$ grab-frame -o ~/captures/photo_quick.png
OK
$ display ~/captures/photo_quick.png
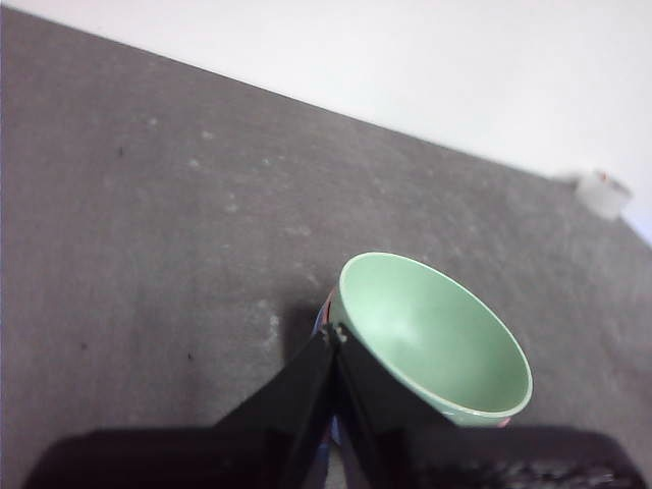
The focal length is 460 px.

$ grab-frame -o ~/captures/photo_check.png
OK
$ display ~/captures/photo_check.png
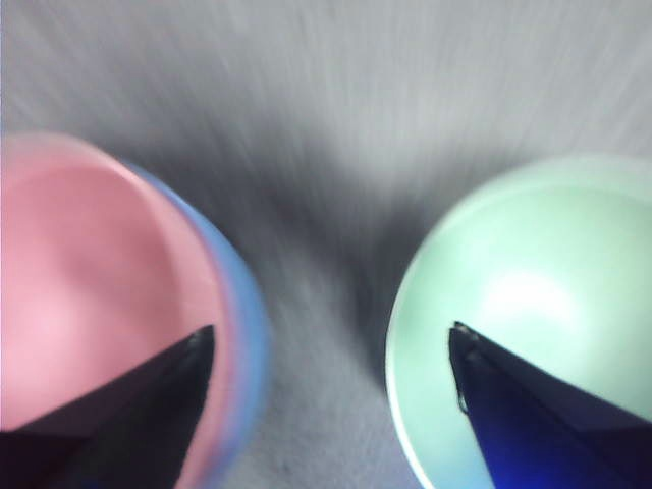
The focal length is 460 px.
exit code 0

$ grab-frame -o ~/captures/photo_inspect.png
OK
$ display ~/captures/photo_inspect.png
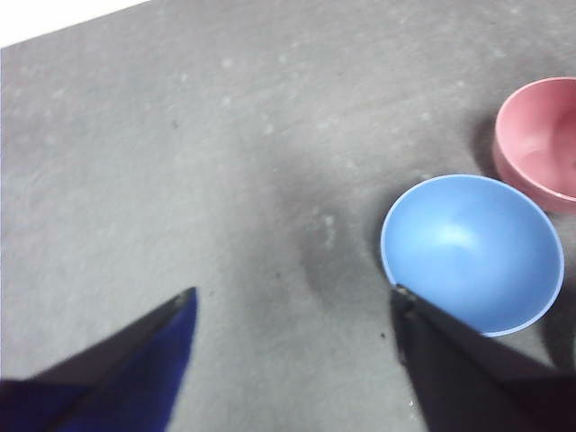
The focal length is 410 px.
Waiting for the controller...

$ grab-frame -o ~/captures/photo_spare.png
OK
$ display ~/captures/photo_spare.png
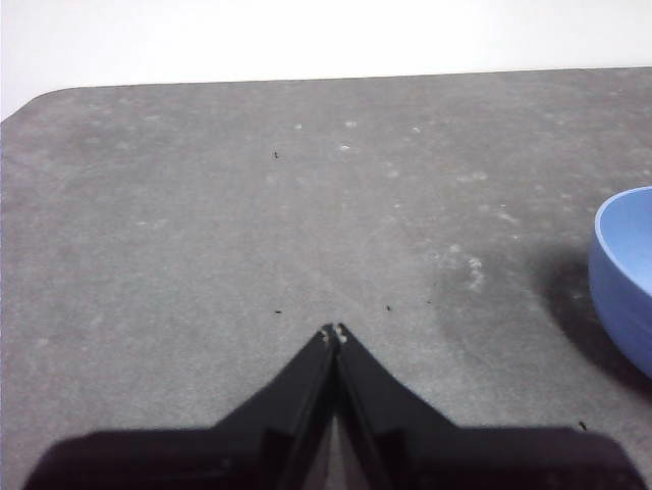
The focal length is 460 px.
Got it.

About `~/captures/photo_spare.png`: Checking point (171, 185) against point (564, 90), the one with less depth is point (171, 185).
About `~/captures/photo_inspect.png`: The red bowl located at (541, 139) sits forty-eight centimetres from the camera.
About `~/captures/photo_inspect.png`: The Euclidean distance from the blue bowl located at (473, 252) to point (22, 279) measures fifty centimetres.
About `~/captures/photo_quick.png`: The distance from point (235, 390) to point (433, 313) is seventeen centimetres.
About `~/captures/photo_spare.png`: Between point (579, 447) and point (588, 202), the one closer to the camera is point (579, 447).
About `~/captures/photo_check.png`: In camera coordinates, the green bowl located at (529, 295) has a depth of twenty-four centimetres.
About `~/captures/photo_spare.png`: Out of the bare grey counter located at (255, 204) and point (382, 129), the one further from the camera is point (382, 129).
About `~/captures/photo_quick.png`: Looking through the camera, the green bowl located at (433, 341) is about thirty-nine centimetres away.
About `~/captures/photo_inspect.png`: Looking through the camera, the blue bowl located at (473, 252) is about forty-two centimetres away.
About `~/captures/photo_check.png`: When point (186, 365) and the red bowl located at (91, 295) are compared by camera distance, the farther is the red bowl located at (91, 295).
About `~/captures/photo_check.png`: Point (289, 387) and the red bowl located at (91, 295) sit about eleven centimetres from each other.
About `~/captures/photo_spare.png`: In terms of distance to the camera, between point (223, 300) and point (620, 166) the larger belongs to point (620, 166).
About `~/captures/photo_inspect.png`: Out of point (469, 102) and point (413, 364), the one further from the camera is point (469, 102).
